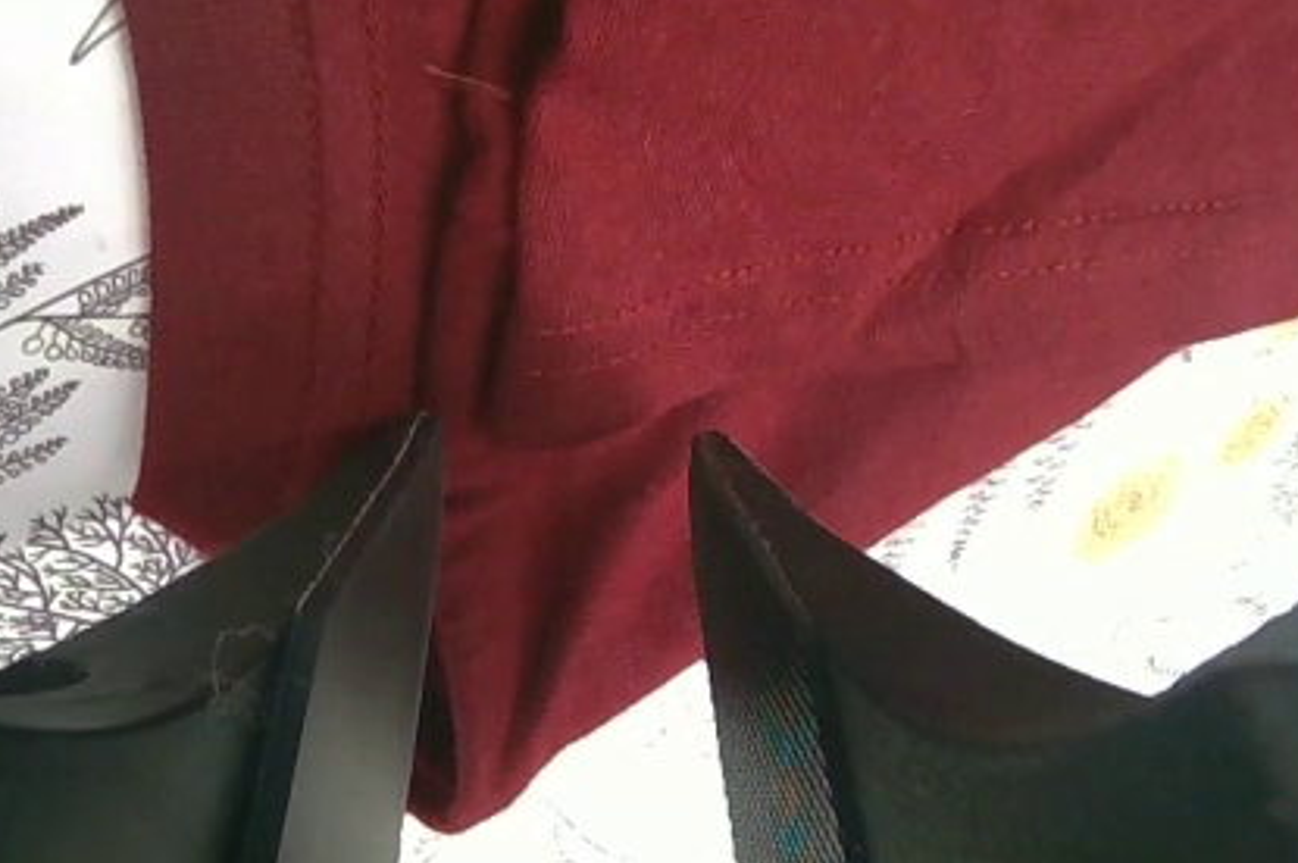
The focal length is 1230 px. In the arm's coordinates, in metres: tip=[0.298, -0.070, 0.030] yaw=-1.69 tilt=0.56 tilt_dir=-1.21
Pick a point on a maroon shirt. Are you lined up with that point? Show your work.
Maroon shirt: at (905, 10)
Spot straight below the gripper: (536, 426)
Gap right in the picture ≈ 0.049 m
Gap up in the picture ≈ 0.044 m
Picture right, in the arm's axes = (cos(yaw), sin(yaw)) = (cos(-1.69), sin(-1.69)) = (-0.119, -0.993)
Picture up, in the arm's axes = (-sin(yaw), cos(yaw)) = (0.993, -0.119)
Move = gap right × picture right + gap up × picture up = 0.049 × (-0.119, -0.993) + 0.044 × (0.993, -0.119) = (0.038, -0.054) m
Goal = tip + move = (0.298, -0.070) + (0.038, -0.054) = (0.336, -0.124) m
Distance to move = √(0.038² + (-0.054)²) = 0.066 m
Lined up (within 0.02 m)? 0.066 ≥ 0.02, so no
